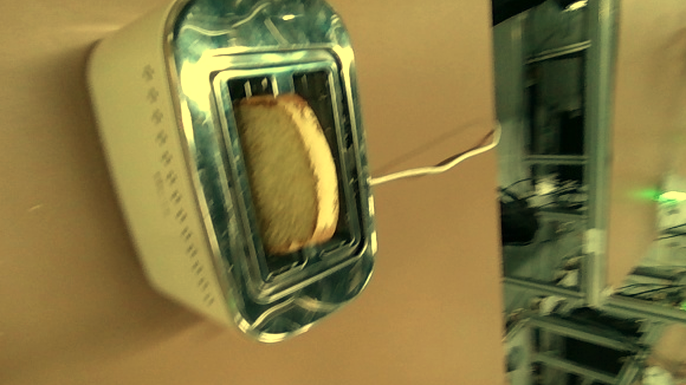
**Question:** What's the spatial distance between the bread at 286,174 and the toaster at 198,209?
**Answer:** Around 61 millimeters

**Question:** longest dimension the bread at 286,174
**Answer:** Around 99 millimeters

